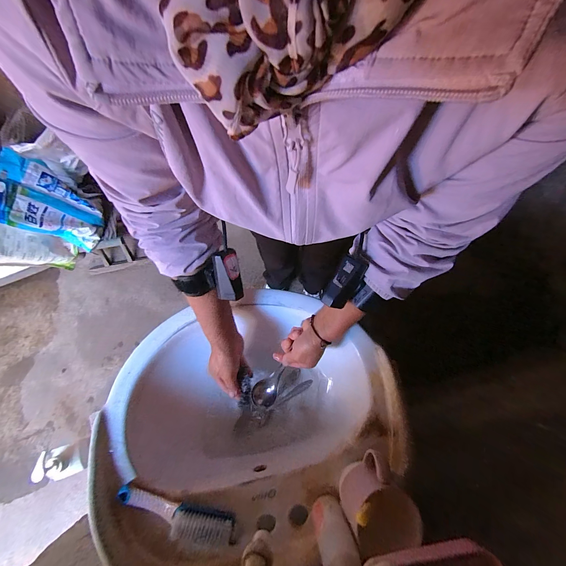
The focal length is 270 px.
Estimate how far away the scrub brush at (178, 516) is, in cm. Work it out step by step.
Edges: (117, 498), (234, 529)
Real size parallel to the image plane ≈ 17.1 cm
Apparent size = √((234 − 117)² + (529 − 498)²) = 121 px
Distance from the camera = focal length × real size ÷ apparent size = 270 × 17.1 ÷ 121 = 38.2 cm
